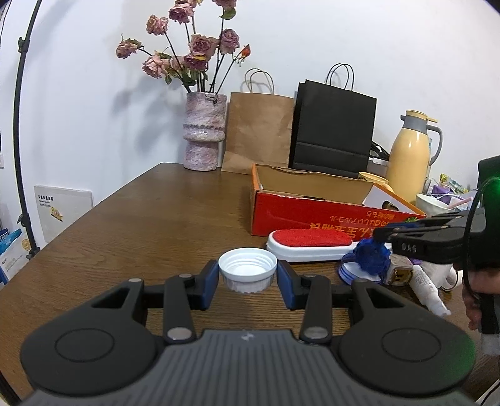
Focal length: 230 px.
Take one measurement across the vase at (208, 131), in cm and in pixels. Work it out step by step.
Real span ≈ 12.2 cm
Edges: (183, 130), (224, 133)
Apparent span = √((224 - 183)² + (133 - 130)²) = 41 px
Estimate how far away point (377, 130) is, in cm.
74.8
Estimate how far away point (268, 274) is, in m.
0.137
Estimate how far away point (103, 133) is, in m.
0.744
